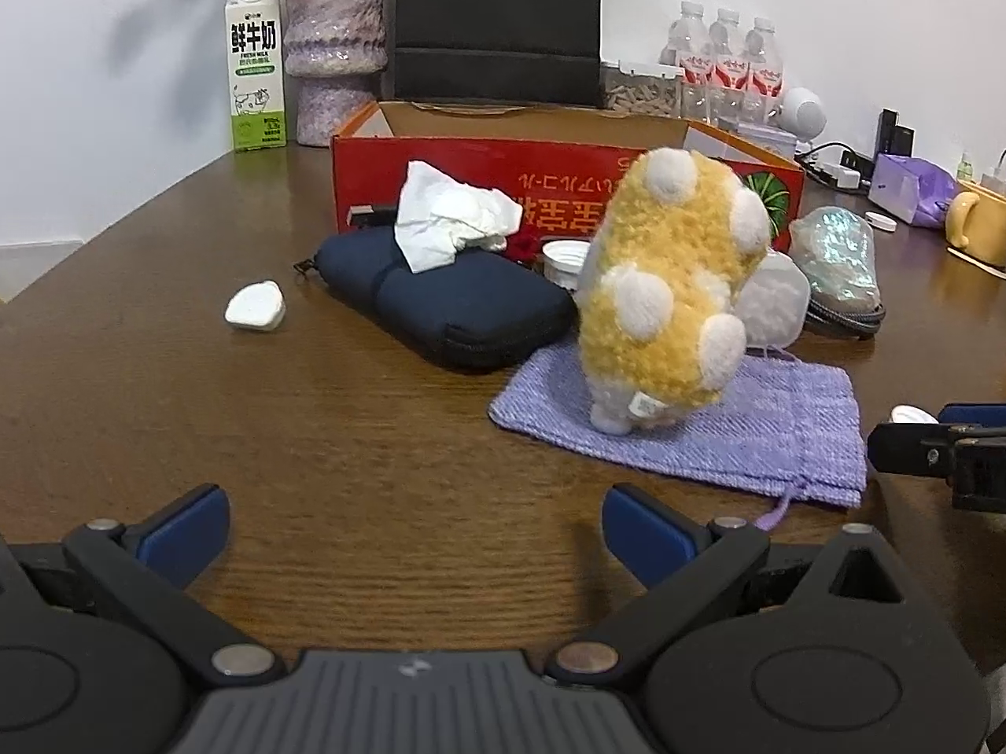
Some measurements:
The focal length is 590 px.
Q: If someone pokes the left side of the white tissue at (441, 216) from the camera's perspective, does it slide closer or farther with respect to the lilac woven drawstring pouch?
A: closer
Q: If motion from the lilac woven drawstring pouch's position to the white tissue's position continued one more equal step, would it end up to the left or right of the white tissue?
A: left
